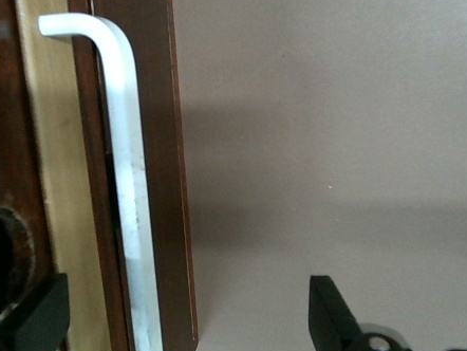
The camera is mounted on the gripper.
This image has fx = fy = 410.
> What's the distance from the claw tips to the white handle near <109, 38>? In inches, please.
The gap is 4.1 inches.
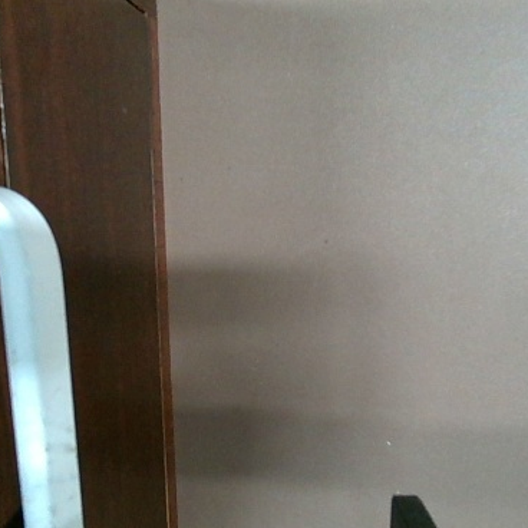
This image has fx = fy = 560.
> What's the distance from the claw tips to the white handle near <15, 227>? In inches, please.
The gap is 4.1 inches.
